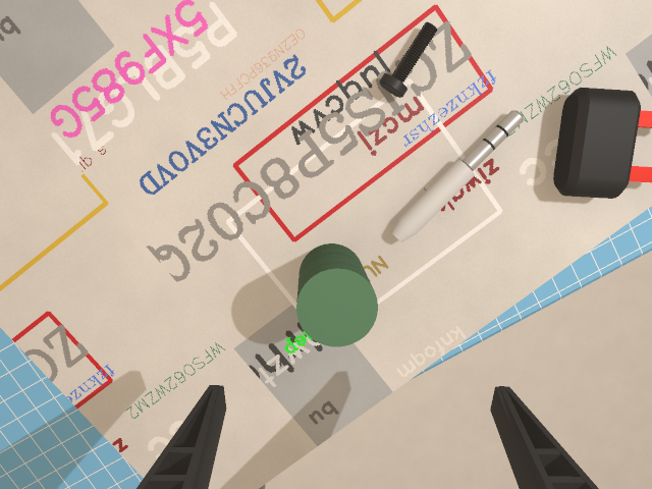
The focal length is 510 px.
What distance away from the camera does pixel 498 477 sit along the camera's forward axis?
128.4cm

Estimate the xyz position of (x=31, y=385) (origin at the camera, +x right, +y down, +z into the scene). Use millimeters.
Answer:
(-132, 63, 229)

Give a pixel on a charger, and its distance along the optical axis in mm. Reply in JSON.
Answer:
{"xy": [599, 143], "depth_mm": 199}

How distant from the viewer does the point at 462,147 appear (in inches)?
8.49

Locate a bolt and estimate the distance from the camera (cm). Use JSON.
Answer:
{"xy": [408, 62], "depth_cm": 20.1}

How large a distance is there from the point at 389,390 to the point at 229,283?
0.288 feet

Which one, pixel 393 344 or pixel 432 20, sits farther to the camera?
pixel 393 344

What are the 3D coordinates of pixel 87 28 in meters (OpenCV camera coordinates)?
(-0.095, -0.086, 0.202)

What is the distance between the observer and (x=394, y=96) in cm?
21.1

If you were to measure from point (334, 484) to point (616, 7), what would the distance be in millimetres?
1275

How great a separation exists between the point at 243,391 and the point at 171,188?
0.10m

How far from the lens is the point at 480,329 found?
0.23m

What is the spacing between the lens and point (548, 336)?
4.004 feet

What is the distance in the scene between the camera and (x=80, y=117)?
0.21 meters

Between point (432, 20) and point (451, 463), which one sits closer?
point (432, 20)

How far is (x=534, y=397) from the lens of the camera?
4.095 ft

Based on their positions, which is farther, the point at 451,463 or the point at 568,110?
the point at 451,463

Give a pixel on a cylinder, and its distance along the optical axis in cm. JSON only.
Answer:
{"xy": [335, 296], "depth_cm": 17.6}

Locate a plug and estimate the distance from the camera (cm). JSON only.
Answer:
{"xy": [452, 180], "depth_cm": 20.8}

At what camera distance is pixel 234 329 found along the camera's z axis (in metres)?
0.23

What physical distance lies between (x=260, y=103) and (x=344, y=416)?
0.474ft
